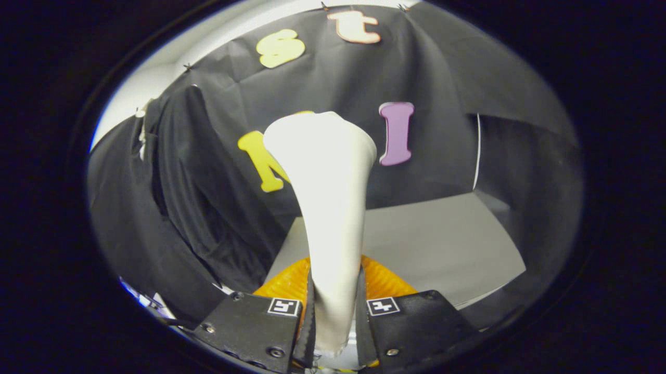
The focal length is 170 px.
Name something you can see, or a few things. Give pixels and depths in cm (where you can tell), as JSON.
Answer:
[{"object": "grey tabletop", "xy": [442, 249], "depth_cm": 28.7}, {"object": "black garment", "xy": [197, 208], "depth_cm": 22.8}, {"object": "cream-white garment steamer", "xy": [328, 208]}]

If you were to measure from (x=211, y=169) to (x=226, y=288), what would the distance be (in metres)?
0.429

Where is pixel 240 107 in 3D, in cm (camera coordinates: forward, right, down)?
(53.1, -40.2, -40.7)

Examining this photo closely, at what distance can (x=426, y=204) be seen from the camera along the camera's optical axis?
42.8cm

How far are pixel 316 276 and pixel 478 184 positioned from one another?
87.3cm

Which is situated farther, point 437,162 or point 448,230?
point 437,162

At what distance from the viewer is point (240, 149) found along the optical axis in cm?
61.9

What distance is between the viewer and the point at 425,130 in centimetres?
61.8

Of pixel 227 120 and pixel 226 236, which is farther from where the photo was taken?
pixel 227 120

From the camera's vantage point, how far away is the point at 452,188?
709 millimetres

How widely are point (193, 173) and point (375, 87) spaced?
64.5cm

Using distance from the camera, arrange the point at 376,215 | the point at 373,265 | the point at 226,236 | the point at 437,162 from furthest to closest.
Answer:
the point at 437,162 → the point at 376,215 → the point at 226,236 → the point at 373,265

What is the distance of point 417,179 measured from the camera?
75.2cm

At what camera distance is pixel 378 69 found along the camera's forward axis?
1.521ft

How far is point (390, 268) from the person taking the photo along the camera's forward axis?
0.942 ft

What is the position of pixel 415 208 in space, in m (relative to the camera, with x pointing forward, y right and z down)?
(0.429, 0.212, 0.044)

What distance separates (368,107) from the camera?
557 millimetres

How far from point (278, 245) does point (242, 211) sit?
0.139 metres
